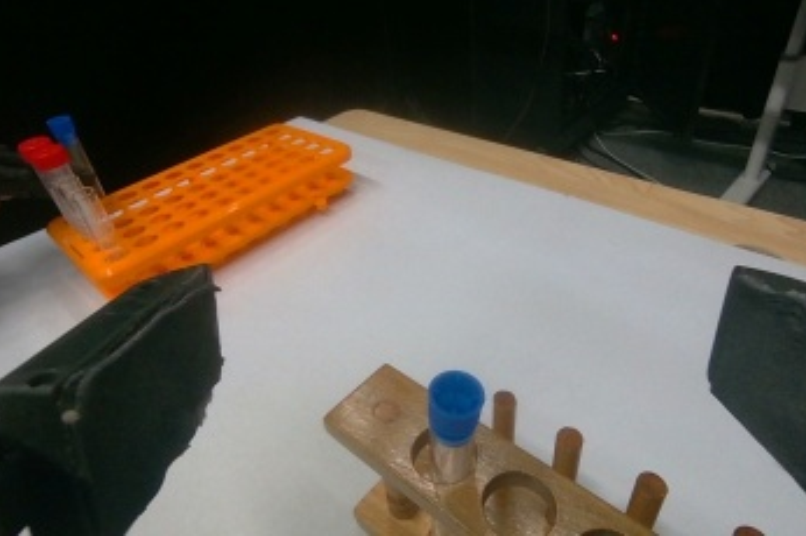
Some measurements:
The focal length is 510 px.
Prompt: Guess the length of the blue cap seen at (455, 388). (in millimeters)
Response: 22 millimetres

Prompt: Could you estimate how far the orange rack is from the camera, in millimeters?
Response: 406 millimetres

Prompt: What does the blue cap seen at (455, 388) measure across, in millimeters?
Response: 14 millimetres

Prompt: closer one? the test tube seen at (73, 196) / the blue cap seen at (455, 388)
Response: The blue cap

